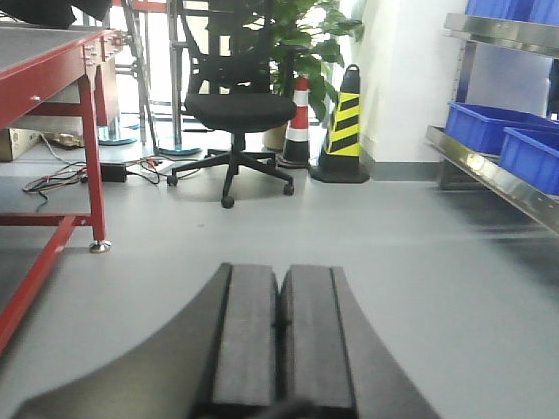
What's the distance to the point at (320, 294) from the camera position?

The camera sees the point at (320, 294) at a depth of 0.1 metres.

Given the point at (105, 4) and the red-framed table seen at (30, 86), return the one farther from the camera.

Comparing the red-framed table seen at (30, 86) and the point at (105, 4), the more distant object is the point at (105, 4).

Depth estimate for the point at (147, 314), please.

From where the picture was taken, the point at (147, 314) is about 1.6 metres away.

